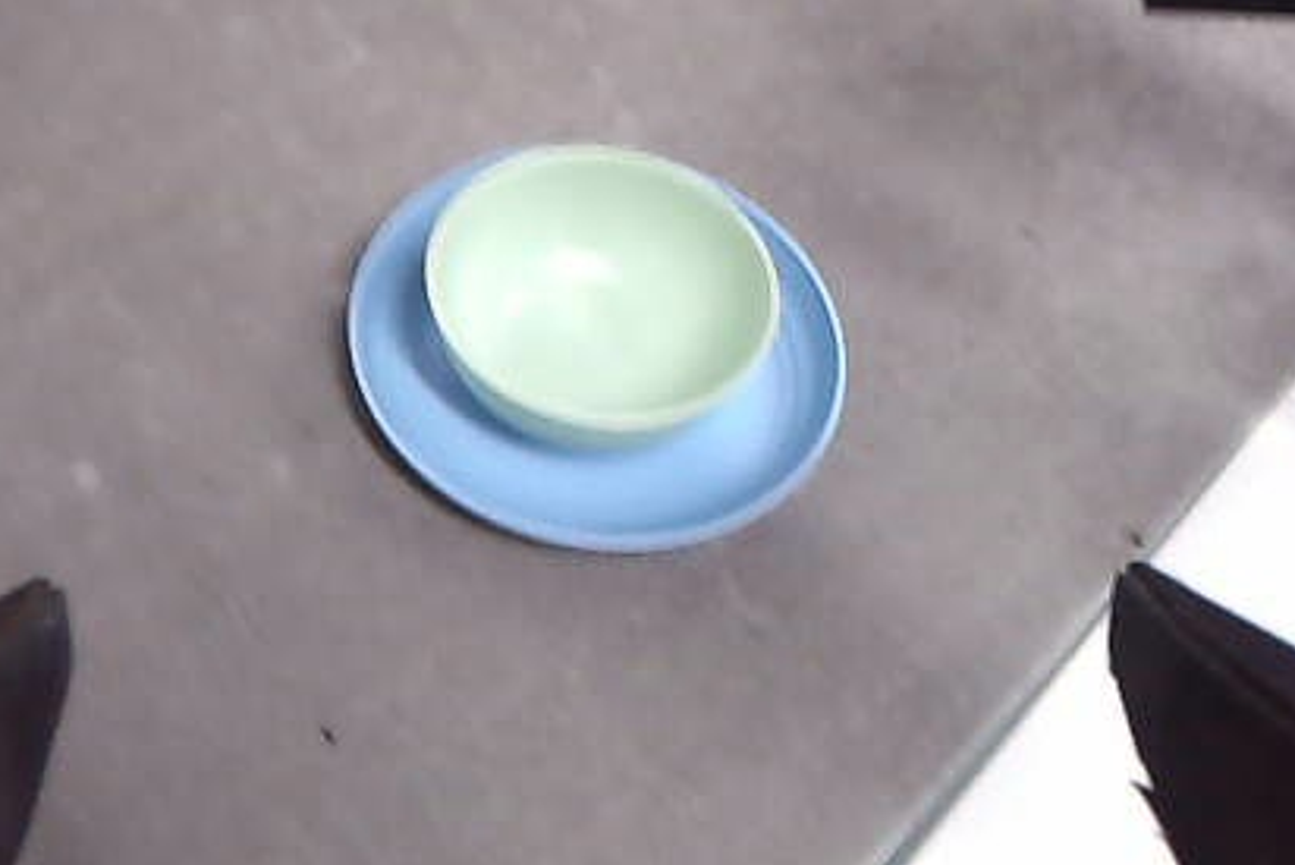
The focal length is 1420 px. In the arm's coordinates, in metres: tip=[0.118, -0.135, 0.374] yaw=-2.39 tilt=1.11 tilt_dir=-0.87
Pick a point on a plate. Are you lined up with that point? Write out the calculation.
Plate: pixel (652, 485)
Spot straight below the gripper: below the image
Offset right in the image ≈ 0.053 m
Offset up in the image ≈ 0.244 m
Image right, in the arm's axes = (cos(yaw), sin(yaw)) = (cos(-2.39), sin(-2.39)) = (-0.731, -0.683)
Image up, in the arm's axes = (-sin(yaw), cos(yaw)) = (0.683, -0.731)
Move = offset right × image right + offset up × image up = 0.053 × (-0.731, -0.683) + 0.244 × (0.683, -0.731) = (0.128, -0.215) m
Goal = tip + move = (0.118, -0.135) + (0.128, -0.215) = (0.246, -0.350) m
Distance to move = √(0.128² + (-0.215)²) = 0.250 m
Lined up (within 0.02 m)? 0.250 ≥ 0.02, so no
